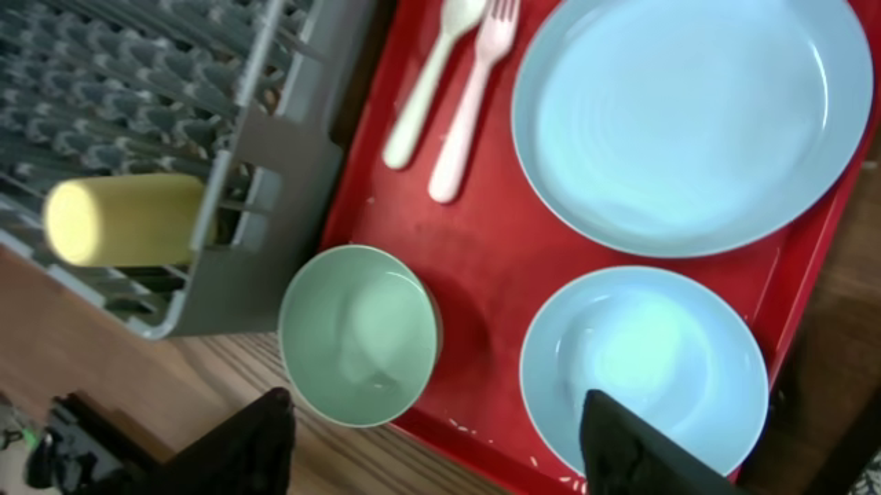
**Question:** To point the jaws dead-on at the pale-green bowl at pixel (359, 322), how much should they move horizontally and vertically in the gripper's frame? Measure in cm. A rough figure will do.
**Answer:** The in-plane displacement from the gripper axis to the pale-green bowl at pixel (359, 322) amounts to 6 cm to the left and 12 cm down.

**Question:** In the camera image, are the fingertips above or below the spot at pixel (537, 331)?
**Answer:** The fingertips appear below the spot at pixel (537, 331) in the camera image.

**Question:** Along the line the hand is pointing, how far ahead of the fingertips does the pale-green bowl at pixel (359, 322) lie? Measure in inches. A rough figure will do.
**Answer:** 8 in in the pointing direction.

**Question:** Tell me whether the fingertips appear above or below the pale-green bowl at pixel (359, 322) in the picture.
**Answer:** The fingertips appear below the pale-green bowl at pixel (359, 322) in the picture.

